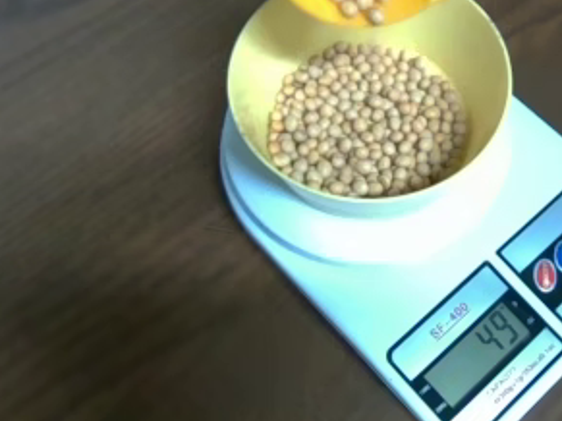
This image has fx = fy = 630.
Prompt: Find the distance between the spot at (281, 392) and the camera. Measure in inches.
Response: Looks like 11.5 inches.

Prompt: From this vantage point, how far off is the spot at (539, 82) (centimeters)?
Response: The depth is 35.2 centimeters.

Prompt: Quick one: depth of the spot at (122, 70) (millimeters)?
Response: 389 millimeters.

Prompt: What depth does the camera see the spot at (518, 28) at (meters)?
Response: 0.371 meters or so.

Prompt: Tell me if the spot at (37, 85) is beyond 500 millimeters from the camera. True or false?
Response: False.

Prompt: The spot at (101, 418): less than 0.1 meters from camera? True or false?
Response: False.

